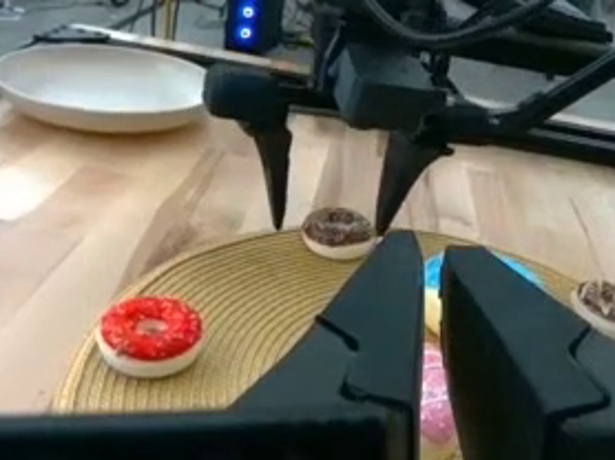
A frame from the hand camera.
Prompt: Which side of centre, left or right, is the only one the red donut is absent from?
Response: right

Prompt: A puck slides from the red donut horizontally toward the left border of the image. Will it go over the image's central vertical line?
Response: no

